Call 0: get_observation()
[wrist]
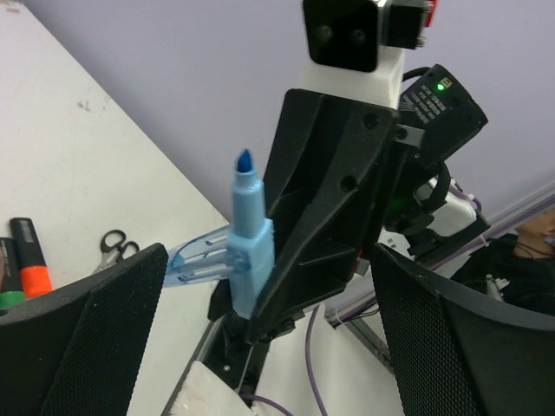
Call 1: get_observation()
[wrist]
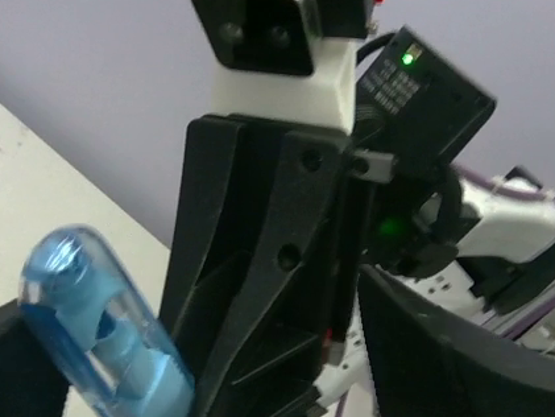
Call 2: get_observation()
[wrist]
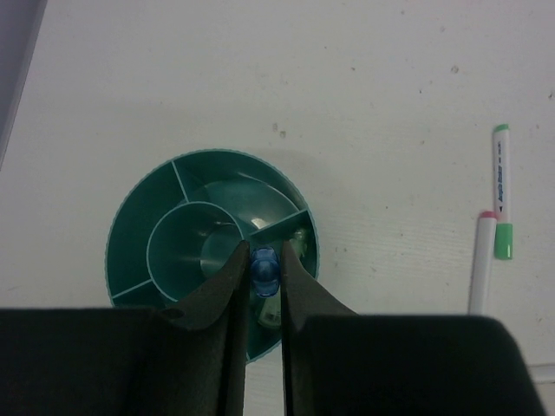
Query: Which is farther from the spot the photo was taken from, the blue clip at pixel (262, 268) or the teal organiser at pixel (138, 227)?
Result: the teal organiser
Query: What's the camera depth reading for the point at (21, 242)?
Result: 34.6 centimetres
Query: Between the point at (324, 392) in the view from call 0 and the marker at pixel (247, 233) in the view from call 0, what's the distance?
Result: 68.6 centimetres
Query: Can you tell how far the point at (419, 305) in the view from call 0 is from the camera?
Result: 9.7 centimetres
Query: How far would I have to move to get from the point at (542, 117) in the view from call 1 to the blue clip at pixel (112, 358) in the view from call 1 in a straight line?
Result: 70.6 centimetres
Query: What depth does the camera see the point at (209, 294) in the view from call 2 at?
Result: 9.1 centimetres
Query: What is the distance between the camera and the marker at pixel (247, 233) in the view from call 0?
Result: 11.6 centimetres
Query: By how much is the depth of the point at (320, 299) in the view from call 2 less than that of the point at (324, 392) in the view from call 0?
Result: 60.1 centimetres
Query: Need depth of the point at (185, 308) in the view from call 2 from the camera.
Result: 8.1 centimetres
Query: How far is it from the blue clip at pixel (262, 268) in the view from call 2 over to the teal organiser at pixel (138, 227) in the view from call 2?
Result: 16.8 centimetres
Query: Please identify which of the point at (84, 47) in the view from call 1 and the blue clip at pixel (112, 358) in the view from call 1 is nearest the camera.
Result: the blue clip at pixel (112, 358) in the view from call 1
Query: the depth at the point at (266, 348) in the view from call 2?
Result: 21.3 centimetres
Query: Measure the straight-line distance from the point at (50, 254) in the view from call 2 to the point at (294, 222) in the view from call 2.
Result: 27.1 centimetres
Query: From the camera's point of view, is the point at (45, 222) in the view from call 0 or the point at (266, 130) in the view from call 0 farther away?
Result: the point at (266, 130) in the view from call 0
